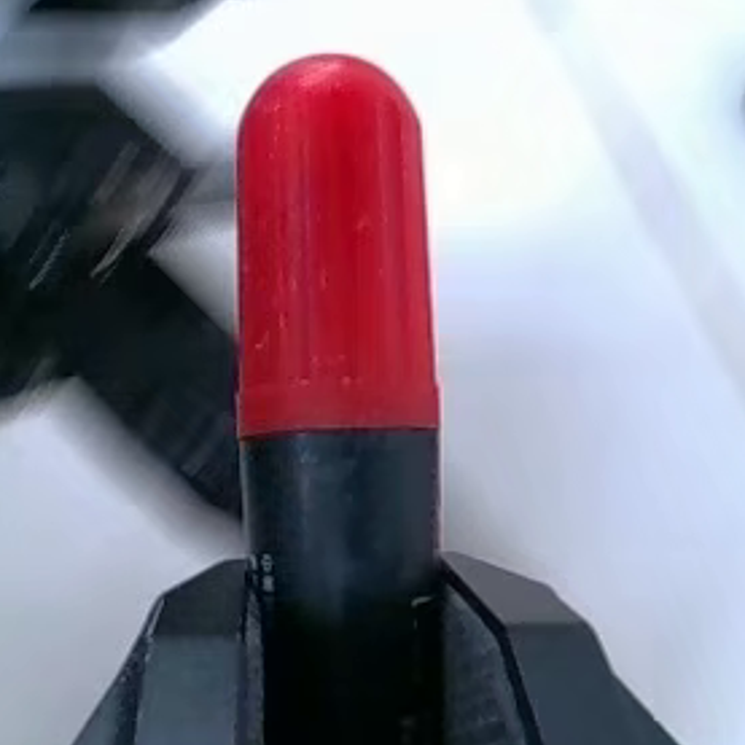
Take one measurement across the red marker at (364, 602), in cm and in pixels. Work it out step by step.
Real size ≈ 1.5 cm
Opposite edges: (259, 607), (436, 600)
Size in the image = sqrt((436 - 259)^2 + (607 - 600)^2) = 177 px
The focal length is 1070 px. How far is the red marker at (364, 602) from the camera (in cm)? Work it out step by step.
Depth = focal length * real size / size in the image = 1070 * 1.5 / 177 = 9.1 cm
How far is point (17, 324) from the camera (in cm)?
18.0
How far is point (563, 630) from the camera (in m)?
0.080
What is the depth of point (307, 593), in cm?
9.1
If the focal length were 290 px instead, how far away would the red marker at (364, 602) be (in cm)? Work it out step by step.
Depth = focal length * real size / size in the image = 290 * 1.5 / 177 = 2.5 cm
